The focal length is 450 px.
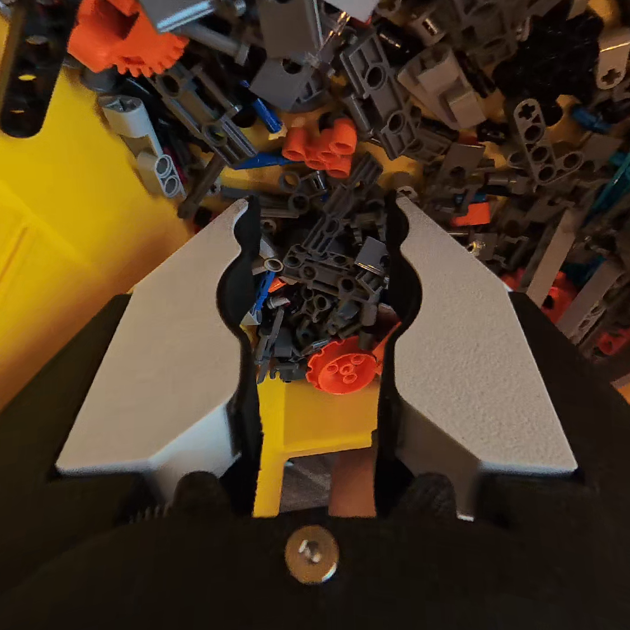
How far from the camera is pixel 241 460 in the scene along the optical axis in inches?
7.39

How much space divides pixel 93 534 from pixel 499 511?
0.169 ft

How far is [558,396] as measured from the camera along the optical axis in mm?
74

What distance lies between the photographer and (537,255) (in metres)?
0.165

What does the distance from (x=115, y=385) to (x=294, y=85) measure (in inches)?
3.05

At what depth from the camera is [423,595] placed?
52 mm

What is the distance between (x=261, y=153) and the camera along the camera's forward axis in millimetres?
133

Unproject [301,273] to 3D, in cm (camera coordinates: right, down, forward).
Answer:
(-0.5, -1.8, 17.7)

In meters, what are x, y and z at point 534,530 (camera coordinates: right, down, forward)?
(0.027, 0.025, 0.060)

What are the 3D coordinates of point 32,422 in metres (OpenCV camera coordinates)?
(-0.043, 0.015, 0.074)

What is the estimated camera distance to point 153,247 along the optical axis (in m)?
0.141

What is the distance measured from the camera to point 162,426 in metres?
0.072

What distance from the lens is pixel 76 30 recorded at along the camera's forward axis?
8.6cm

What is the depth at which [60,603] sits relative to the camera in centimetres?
5.3
